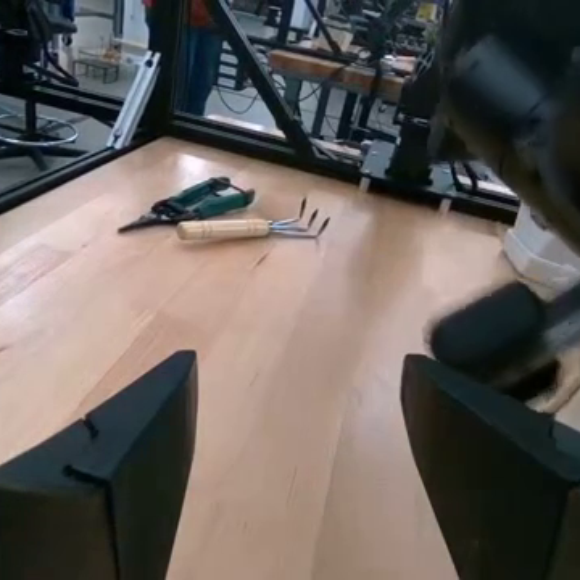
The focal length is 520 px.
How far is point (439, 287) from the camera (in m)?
0.48
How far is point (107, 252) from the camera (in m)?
0.43
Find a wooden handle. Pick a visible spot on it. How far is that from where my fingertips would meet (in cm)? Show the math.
Where the fingertips would meet: at (307, 376), depth ~ 10.9 cm
Wooden handle: at (224, 227), depth ~ 48.6 cm
Ahead = object depth - fingertip depth = 48.6 - 10.9 = 37.7 cm
Right of the fingertips ~ -4.0 cm
Down from the fingertips ~ -7.3 cm
Distance = sqrt(ahead**2 + right**2 + down**2) = sqrt(37.7**2 + (-4.0)**2 + (-7.3)**2) = 38.6 cm
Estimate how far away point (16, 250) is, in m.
0.41
